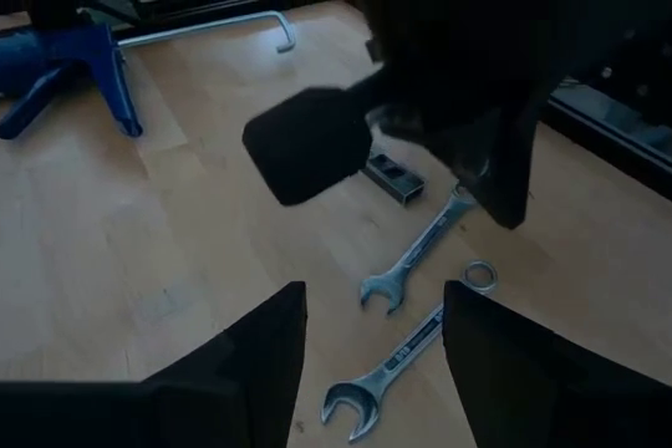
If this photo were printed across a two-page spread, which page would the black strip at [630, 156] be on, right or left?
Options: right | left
right
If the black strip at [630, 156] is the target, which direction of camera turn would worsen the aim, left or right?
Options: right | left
left
